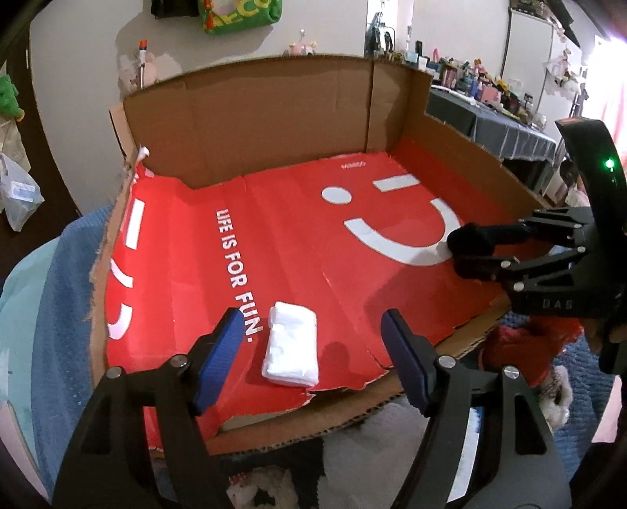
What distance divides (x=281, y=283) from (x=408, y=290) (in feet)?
0.310

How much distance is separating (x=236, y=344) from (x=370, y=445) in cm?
7.6

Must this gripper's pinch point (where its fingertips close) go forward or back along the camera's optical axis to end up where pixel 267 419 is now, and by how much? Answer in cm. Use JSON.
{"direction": "back", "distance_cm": 3.0}

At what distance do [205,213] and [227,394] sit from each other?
0.562ft

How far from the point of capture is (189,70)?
0.725 metres

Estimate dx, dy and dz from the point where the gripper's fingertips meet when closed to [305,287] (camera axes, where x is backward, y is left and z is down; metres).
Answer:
(-0.041, 0.004, -0.008)

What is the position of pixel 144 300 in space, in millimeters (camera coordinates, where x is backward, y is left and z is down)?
(-132, 111, 34)

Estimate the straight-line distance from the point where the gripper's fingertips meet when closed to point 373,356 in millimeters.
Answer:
50

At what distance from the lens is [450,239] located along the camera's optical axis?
0.190m

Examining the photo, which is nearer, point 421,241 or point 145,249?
point 145,249

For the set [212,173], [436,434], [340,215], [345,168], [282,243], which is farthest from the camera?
[345,168]

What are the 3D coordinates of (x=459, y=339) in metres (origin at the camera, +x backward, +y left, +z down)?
(-0.121, -0.091, 0.055)

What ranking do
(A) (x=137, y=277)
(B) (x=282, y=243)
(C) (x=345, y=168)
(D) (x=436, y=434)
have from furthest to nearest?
1. (C) (x=345, y=168)
2. (B) (x=282, y=243)
3. (A) (x=137, y=277)
4. (D) (x=436, y=434)

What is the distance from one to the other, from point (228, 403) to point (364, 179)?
10.16 inches

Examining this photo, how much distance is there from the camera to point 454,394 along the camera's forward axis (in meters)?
0.054

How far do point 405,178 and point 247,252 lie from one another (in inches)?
8.38

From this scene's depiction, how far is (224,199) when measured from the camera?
0.793 feet

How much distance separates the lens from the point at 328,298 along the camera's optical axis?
0.543 feet

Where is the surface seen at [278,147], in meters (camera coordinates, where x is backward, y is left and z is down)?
(-0.261, 0.038, -0.119)

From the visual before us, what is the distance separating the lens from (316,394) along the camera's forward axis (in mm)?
110

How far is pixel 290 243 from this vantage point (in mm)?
201

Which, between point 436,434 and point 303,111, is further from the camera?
point 303,111

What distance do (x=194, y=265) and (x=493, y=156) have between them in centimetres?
30.7

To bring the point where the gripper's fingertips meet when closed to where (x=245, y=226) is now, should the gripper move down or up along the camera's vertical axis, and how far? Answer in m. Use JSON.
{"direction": "up", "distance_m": 0.056}

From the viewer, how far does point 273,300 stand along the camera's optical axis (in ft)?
0.543

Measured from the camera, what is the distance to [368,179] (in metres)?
0.272

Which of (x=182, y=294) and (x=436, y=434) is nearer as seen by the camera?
(x=436, y=434)
